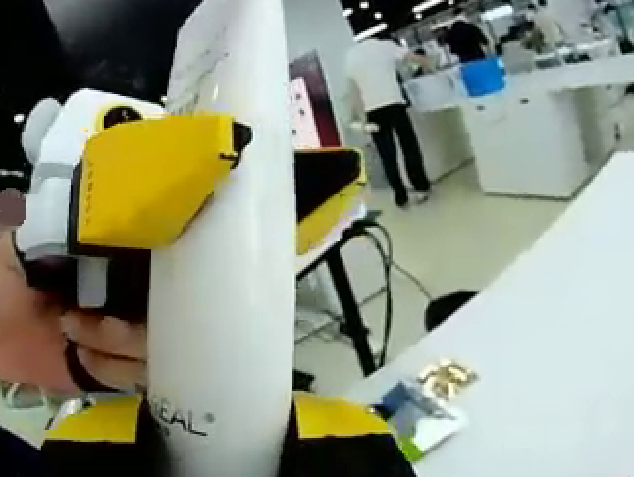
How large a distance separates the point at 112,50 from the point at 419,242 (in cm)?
241.9

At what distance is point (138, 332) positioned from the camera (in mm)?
157

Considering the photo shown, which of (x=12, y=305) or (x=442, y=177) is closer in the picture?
(x=12, y=305)

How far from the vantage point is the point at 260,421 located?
8.3 centimetres

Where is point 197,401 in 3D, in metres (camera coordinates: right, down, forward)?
(-0.024, 0.035, 0.081)

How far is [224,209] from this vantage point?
82mm

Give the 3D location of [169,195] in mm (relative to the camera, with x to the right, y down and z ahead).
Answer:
(-27, -8, 73)

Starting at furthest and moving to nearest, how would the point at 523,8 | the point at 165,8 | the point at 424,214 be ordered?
the point at 523,8 → the point at 424,214 → the point at 165,8

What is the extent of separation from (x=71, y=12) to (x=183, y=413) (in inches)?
32.37

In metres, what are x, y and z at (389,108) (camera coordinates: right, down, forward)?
(0.639, -1.059, 3.329)

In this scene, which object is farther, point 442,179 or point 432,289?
point 442,179

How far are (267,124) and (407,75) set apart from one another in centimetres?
365.5

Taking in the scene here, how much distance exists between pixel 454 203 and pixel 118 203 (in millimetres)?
3311

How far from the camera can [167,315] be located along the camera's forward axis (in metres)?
0.086

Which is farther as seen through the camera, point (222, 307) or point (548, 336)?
point (548, 336)

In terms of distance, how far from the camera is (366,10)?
196.00 inches

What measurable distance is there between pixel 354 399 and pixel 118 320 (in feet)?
1.337

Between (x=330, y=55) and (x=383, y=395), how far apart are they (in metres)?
4.705

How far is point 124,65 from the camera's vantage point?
623mm

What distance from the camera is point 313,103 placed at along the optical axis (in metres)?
0.581

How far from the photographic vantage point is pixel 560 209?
2358 mm

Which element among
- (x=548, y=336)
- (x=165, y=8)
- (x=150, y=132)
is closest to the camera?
(x=150, y=132)

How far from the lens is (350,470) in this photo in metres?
0.075
